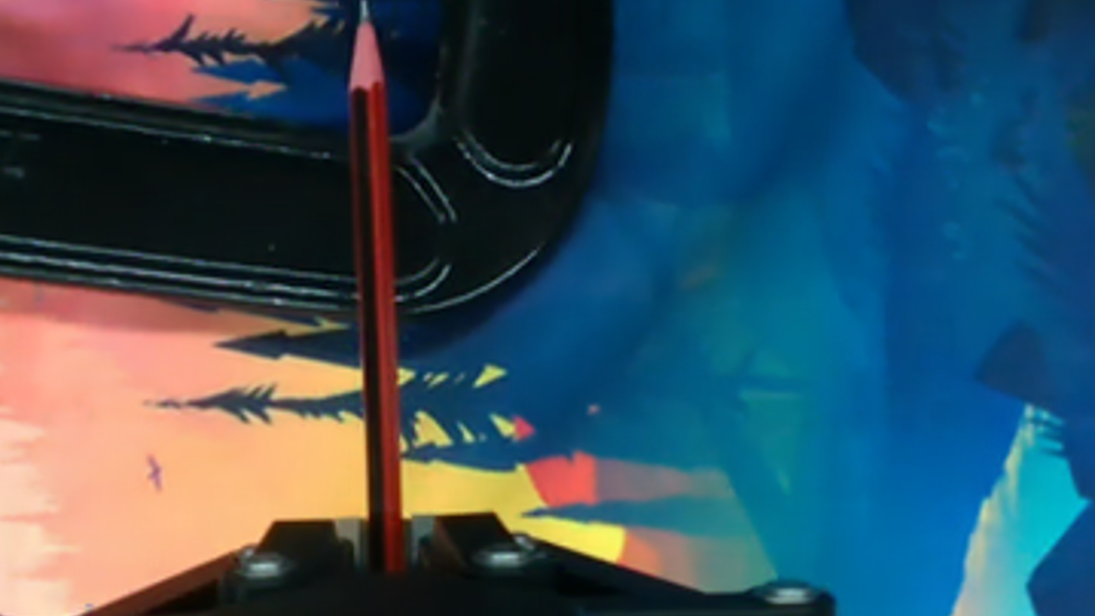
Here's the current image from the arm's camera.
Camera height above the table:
0.33m
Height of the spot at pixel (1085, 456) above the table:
0.00m
